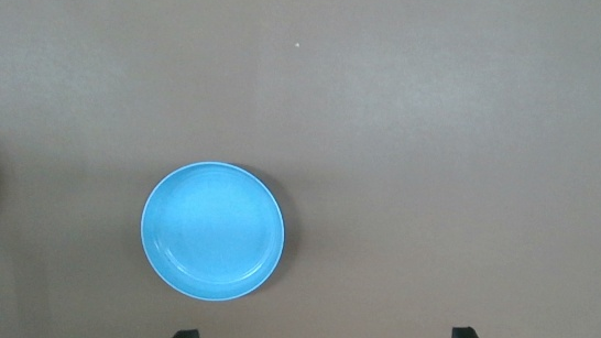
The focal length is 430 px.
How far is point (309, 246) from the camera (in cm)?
61.8
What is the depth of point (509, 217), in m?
0.619
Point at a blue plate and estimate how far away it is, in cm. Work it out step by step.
Position in the image: (211, 218)
Edges: (141, 231), (283, 231)
Size in pixels = 283 - 141 = 142 px
Actual size ~ 19.6 cm
Distance = focal length * actual size / size in pixels = 430 * 19.6 / 142 = 59.4 cm
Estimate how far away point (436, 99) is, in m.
0.595
